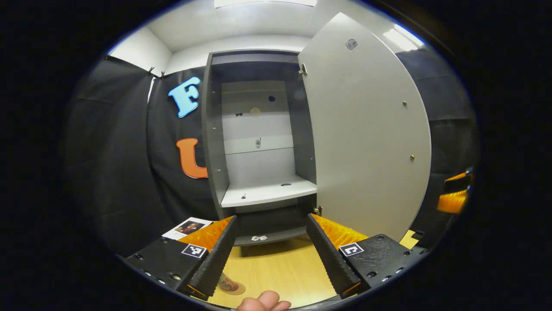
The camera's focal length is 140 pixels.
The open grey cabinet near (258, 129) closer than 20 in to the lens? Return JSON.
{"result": false}
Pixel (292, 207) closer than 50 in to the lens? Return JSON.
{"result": true}
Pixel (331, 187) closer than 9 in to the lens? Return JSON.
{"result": false}
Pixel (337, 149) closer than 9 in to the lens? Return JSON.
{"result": false}
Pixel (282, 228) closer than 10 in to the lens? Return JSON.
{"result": false}
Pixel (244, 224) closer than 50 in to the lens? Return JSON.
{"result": true}
